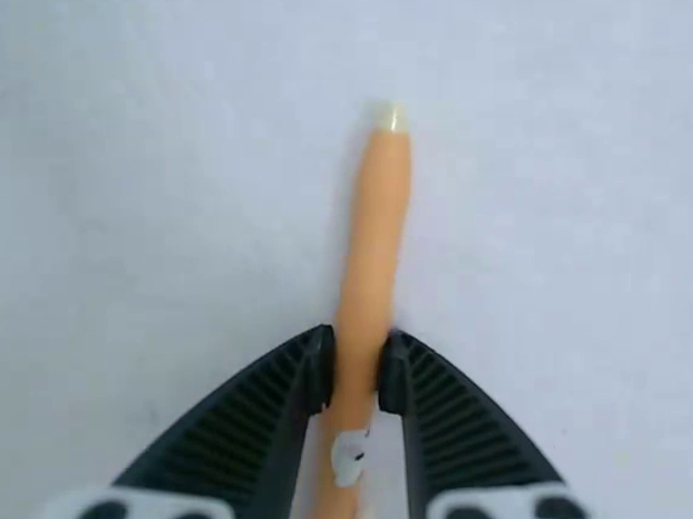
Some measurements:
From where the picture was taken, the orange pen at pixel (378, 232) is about 4.9 inches away.
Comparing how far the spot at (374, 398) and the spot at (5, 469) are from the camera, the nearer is the spot at (374, 398).
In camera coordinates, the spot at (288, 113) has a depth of 4.9 inches.
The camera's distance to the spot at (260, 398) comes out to 4.1 inches.
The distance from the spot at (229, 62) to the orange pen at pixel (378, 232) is 2.0 inches.
